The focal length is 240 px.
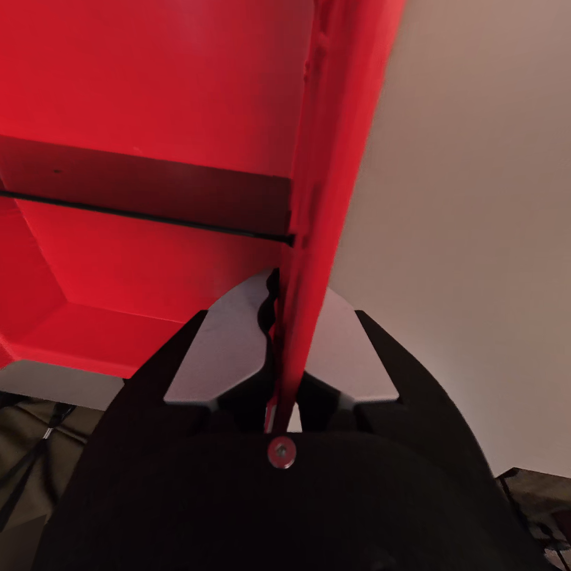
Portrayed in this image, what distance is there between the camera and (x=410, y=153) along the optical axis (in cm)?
12.1

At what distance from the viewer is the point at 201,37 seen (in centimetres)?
10.3

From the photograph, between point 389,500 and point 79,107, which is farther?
point 79,107

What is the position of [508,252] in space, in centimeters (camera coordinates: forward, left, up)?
(14.2, -13.2, 1.9)

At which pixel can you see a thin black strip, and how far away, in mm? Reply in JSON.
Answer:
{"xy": [139, 213], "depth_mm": 100}

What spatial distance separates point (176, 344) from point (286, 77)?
0.399 ft

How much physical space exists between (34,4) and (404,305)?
248mm

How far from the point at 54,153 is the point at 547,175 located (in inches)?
10.27

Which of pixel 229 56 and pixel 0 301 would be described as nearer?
pixel 229 56

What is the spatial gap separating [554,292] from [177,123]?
24.4cm

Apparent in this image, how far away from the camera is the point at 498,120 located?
109mm

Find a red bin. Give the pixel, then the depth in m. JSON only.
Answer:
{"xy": [309, 216], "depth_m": 0.058}

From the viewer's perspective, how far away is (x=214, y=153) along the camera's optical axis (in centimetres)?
12.8

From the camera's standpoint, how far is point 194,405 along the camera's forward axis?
0.063 metres

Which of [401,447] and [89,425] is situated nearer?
[401,447]

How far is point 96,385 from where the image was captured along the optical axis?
0.308 meters

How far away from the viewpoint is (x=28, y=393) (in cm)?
34.9

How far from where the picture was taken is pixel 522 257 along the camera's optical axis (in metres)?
0.142

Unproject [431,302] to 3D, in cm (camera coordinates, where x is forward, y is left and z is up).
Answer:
(16.9, -10.3, -1.2)
